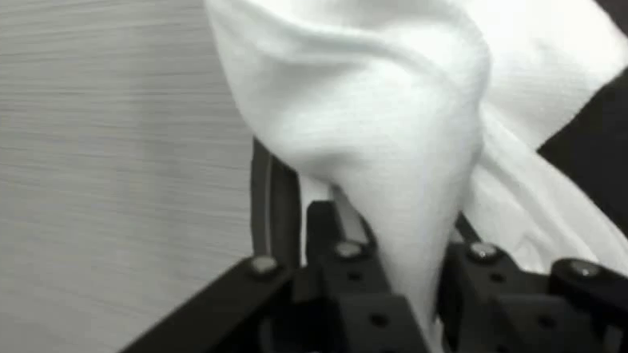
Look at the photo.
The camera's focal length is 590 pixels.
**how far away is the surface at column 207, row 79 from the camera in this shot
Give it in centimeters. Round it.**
24 cm

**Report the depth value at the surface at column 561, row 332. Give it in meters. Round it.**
0.10 m

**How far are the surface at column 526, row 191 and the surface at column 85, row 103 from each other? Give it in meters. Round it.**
0.21 m

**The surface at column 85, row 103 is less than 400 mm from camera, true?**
yes

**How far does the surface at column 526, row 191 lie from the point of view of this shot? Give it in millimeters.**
170 mm

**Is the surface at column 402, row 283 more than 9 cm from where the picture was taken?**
yes

